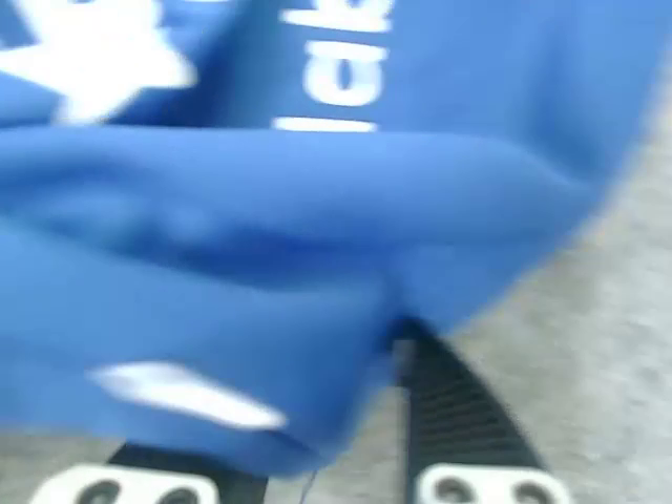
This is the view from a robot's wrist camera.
I'd like the distance from the camera to the spot at pixel (x=499, y=336). No need to be exact. -> 12 centimeters.
Estimate the distance from the camera to the spot at pixel (x=26, y=432). No need to be exact. -> 11 centimeters.
In this image, is the spot at pixel (x=440, y=473) over 4.2 centimeters away from the camera? Yes or no? -> Yes.
depth of the spot at pixel (x=561, y=389)
No need to be exact. -> 13 centimeters.
In the actual world, the spot at pixel (x=440, y=473) is how far from the spot at pixel (x=499, y=336)? No need to be exact. -> 6 centimeters.
Measure how far the spot at pixel (x=561, y=389) and the spot at pixel (x=26, y=432) are from each other. No need to be exact. -> 14 centimeters.
